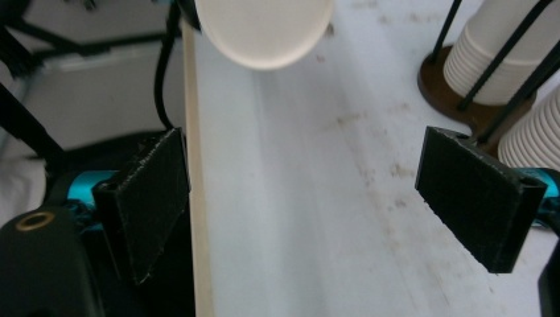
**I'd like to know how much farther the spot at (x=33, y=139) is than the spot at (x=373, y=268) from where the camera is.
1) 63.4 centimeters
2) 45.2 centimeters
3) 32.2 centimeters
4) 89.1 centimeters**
3) 32.2 centimeters

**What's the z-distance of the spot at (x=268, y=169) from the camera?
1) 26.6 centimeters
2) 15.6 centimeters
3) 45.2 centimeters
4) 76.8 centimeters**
1) 26.6 centimeters

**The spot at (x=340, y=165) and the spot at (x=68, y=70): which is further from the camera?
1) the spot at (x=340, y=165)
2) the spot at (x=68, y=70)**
2) the spot at (x=68, y=70)

